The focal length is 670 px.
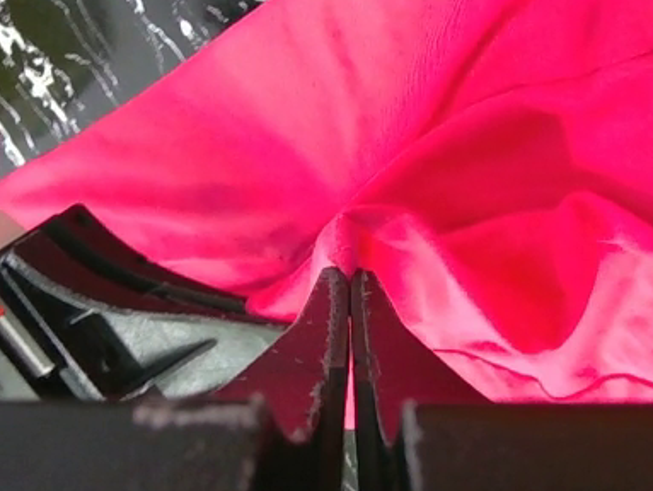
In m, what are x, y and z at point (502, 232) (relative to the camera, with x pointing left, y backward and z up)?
(-0.058, -0.218, 0.004)

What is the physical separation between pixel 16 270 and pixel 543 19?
21.1 cm

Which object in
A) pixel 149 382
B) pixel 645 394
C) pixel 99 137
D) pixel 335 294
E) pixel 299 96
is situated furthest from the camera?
pixel 99 137

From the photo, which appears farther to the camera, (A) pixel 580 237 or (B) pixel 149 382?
(B) pixel 149 382

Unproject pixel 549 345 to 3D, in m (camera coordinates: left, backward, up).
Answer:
(-0.072, -0.214, -0.032)

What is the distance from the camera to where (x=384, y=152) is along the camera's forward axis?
0.240 m

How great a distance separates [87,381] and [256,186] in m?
0.109

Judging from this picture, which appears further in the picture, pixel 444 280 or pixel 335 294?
pixel 444 280

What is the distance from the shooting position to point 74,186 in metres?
0.398

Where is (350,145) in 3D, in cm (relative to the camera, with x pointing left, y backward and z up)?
(-0.9, -25.2, 3.8)

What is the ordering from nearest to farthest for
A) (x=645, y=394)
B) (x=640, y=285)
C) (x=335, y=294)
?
(x=335, y=294) < (x=640, y=285) < (x=645, y=394)

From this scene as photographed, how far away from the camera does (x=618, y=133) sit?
0.178 metres

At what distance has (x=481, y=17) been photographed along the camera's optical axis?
18.1 cm

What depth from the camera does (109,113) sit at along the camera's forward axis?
36.8 cm

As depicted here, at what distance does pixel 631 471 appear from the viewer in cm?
3.2

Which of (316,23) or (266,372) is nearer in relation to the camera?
(266,372)

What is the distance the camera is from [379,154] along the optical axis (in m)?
0.243

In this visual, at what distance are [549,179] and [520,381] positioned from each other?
0.081 meters

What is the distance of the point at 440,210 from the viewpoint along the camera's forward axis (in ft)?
0.757

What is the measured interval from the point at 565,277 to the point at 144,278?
0.174 metres

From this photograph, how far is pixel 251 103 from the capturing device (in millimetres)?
276

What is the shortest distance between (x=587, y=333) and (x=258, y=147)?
158mm

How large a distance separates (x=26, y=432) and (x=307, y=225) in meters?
0.272
